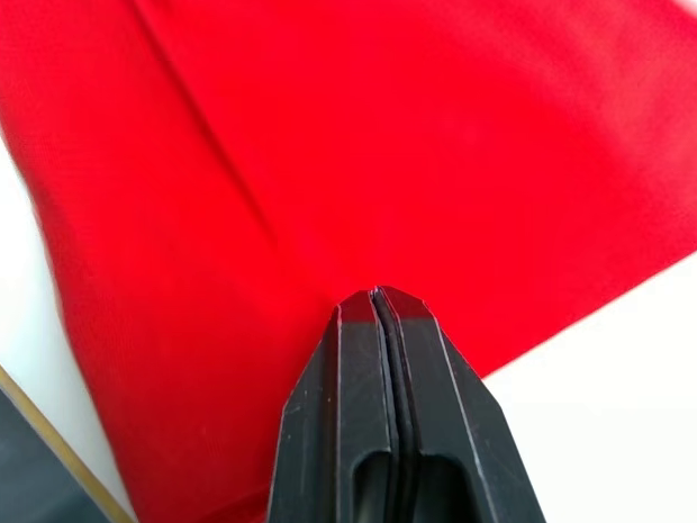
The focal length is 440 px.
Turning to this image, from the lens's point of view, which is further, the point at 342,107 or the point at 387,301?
the point at 342,107

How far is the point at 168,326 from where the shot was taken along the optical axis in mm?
95

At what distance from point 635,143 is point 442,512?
11.1 cm

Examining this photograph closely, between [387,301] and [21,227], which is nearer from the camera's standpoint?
[387,301]

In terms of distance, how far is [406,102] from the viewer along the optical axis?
4.57 inches

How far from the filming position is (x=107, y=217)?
4.09 inches

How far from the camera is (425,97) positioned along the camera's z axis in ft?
0.38

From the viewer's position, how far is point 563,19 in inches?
5.03

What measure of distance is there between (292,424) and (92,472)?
0.06m

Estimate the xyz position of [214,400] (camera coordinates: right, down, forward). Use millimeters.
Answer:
(-27, 28, 90)

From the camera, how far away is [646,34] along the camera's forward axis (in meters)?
0.13

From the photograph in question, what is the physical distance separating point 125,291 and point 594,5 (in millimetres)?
154

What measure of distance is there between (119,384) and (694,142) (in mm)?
155

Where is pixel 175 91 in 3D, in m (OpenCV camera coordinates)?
(-0.046, -0.046, 0.117)

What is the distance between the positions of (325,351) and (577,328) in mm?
65

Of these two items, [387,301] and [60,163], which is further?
[60,163]

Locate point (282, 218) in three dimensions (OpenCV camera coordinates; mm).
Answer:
(-16, -10, 104)

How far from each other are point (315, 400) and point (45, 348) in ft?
0.24

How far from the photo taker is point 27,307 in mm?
104

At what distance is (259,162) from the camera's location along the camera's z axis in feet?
0.36

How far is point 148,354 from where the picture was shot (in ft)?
0.30
